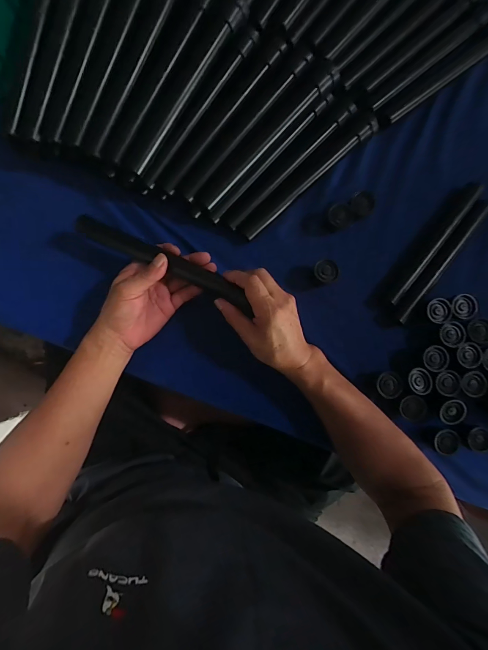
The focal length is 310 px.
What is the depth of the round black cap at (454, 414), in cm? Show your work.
Edges: (439, 412), (467, 412)
Actual span ≈ 3.8 cm
Apparent span = 467 - 439 = 28 px
Depth = focal length * actual span / apparent span = 310 * 3.8 / 28 = 42.1 cm
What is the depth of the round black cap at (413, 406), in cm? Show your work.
Edges: (399, 408), (427, 408)
Actual span ≈ 3.8 cm
Apparent span = 427 - 399 = 28 px
Depth = focal length * actual span / apparent span = 310 * 3.8 / 28 = 42.1 cm
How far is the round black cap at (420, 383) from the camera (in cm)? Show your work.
Edges: (420, 367), (420, 395)
Actual span ≈ 3.7 cm
Apparent span = 395 - 367 = 28 px
Depth = focal length * actual span / apparent span = 310 * 3.7 / 28 = 41.0 cm
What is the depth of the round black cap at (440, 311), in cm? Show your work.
Edges: (438, 297), (438, 324)
Actual span ≈ 3.6 cm
Apparent span = 324 - 297 = 27 px
Depth = focal length * actual span / apparent span = 310 * 3.6 / 27 = 41.3 cm
